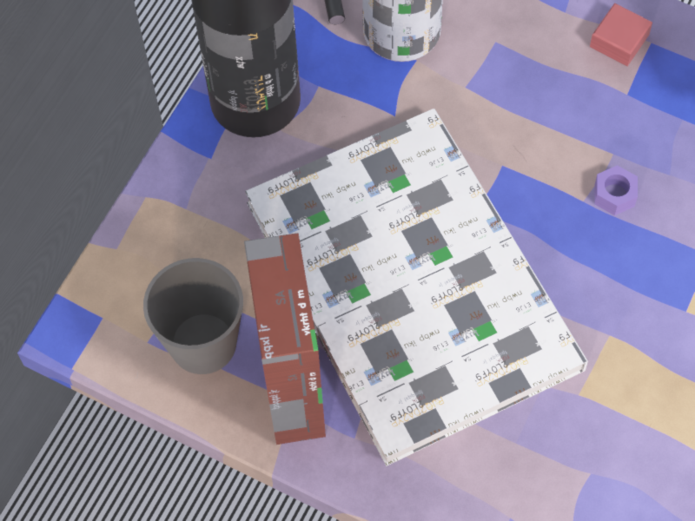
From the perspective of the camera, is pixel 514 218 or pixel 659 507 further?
pixel 514 218

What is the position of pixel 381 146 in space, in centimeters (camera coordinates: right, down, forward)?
(2.8, -9.2, 131.3)

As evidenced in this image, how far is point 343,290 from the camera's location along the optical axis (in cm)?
125.7

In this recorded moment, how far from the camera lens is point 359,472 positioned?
1213 mm

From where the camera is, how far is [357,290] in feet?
4.12

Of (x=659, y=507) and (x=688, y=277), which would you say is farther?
(x=688, y=277)

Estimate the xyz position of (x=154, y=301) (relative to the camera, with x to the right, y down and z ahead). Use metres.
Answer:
(-0.144, 0.031, 1.209)

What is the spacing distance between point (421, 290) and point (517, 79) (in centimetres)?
22.1

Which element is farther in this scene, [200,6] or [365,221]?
[365,221]

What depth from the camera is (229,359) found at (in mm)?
1251

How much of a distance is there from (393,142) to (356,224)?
8.0 cm

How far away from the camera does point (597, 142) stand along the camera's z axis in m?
1.33

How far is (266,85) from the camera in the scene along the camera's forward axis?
4.182 ft

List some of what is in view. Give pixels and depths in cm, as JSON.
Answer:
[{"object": "book", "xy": [417, 286], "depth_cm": 125.8}, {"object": "nut", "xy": [621, 181], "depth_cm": 130.8}]

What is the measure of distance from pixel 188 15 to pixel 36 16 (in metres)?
0.87

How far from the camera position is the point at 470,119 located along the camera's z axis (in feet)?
4.41

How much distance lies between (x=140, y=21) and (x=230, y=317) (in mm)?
1374

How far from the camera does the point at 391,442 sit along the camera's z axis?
1.20m
